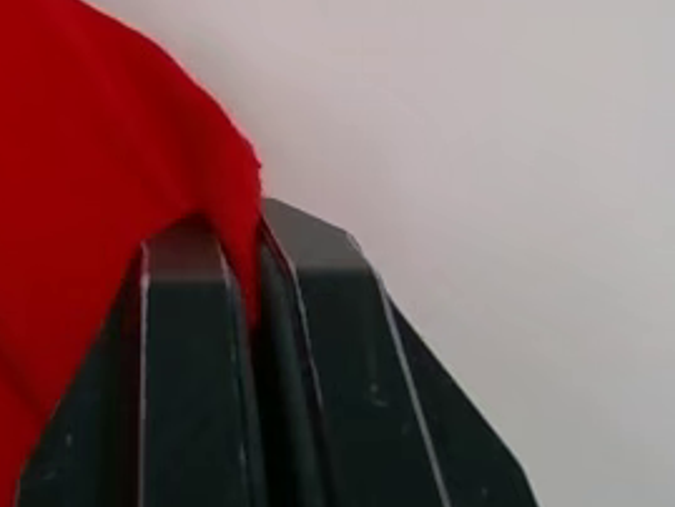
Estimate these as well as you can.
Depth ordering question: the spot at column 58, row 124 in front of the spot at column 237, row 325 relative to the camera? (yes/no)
no
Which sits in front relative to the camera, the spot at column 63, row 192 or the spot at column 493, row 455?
the spot at column 493, row 455
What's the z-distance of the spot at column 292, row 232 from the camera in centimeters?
8.1 cm
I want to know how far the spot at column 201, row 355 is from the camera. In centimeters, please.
6.6 cm
